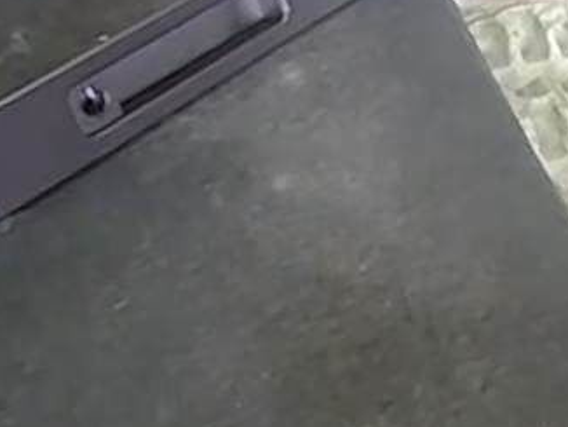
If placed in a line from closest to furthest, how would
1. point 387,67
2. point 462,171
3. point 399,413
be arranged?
point 399,413
point 462,171
point 387,67

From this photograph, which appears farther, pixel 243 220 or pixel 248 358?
pixel 243 220

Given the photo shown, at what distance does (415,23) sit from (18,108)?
0.13 m

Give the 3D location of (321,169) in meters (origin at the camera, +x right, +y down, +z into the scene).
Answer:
(0.009, -0.011, 0.276)

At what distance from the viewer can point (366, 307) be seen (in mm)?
243

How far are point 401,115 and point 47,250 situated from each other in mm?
100

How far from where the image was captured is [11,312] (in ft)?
0.81

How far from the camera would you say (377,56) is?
31.3 cm

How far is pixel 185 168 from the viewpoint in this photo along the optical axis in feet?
0.91

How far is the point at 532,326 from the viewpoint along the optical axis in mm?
236

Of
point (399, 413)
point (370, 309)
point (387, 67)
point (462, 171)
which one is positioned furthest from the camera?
point (387, 67)

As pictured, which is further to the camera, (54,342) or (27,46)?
(27,46)

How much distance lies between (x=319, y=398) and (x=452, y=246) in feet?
0.18

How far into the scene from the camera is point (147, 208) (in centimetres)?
26.9

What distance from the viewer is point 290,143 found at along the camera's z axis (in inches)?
11.21

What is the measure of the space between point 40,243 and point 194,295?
44 mm

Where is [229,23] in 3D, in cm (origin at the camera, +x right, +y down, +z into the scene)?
(-1.6, -5.6, 31.7)

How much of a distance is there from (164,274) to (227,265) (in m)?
0.01

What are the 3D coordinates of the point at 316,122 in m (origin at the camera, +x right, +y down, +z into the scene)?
(0.009, -0.024, 0.291)

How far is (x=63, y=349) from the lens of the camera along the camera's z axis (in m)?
0.24

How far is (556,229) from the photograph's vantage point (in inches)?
10.11

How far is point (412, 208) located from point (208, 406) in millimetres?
75

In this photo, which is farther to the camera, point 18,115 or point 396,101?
point 396,101
